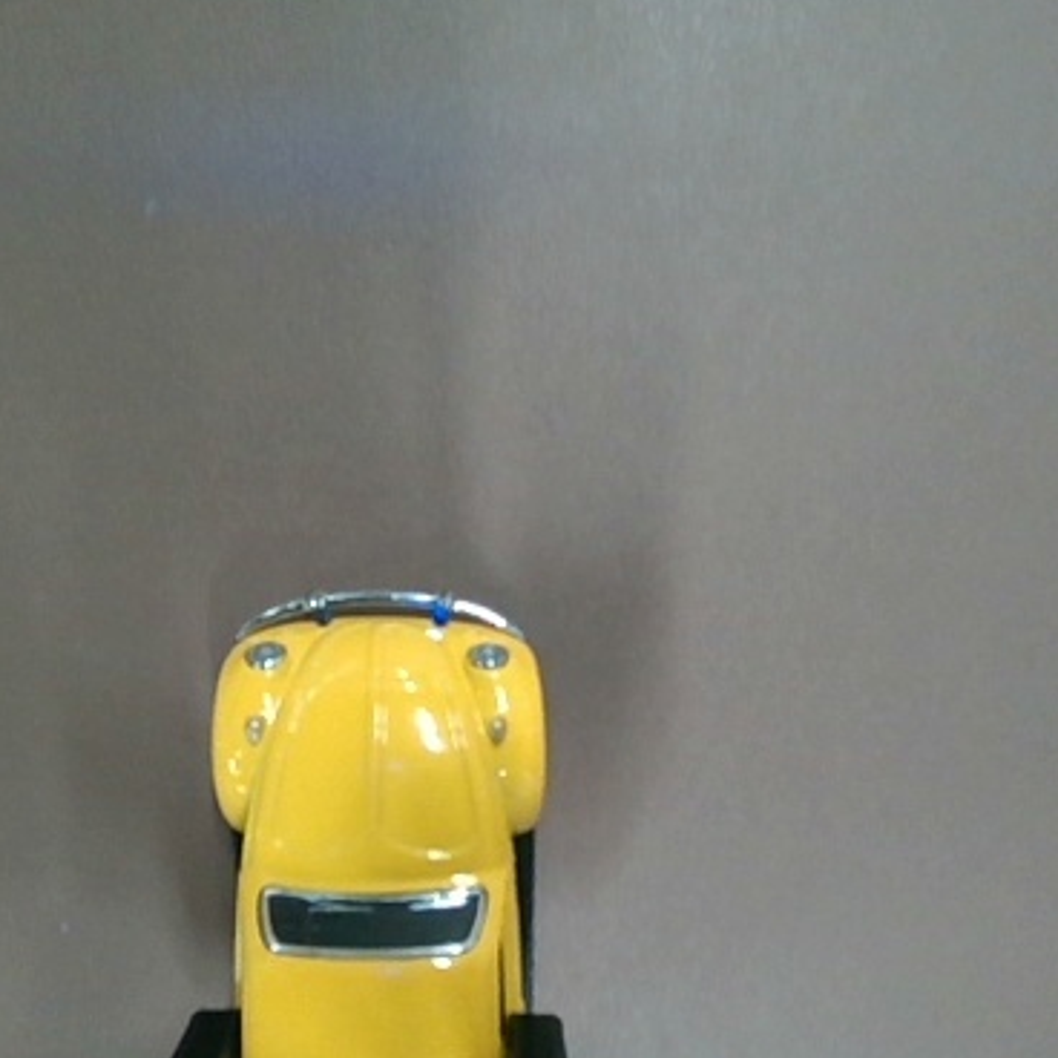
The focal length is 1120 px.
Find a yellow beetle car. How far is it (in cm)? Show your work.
Position in the image: (375, 714)
Opposite edges: (237, 953), (527, 953)
Apparent size = 527 - 237 = 290 px
Actual size ≈ 3.9 cm
Depth = focal length · actual size / apparent size = 1120 · 3.9 / 290 = 15.1 cm
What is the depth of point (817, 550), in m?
0.168
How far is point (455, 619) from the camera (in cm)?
16.0
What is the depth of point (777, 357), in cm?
16.4
